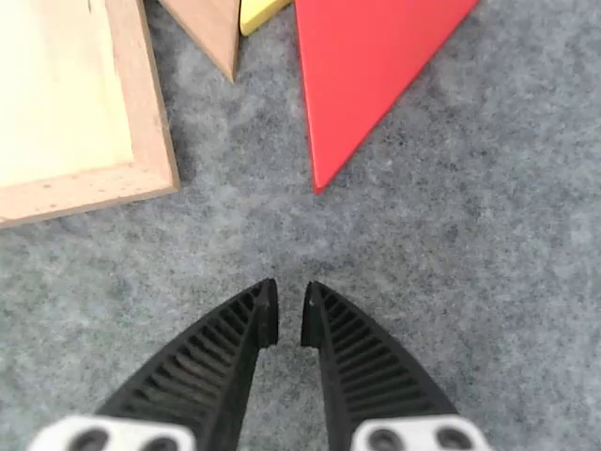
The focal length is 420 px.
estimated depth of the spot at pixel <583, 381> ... 0.141 meters.
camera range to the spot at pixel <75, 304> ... 0.131 meters.
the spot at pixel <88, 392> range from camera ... 0.129 meters.
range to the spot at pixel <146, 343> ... 0.131 meters.
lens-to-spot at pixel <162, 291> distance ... 0.133 meters.
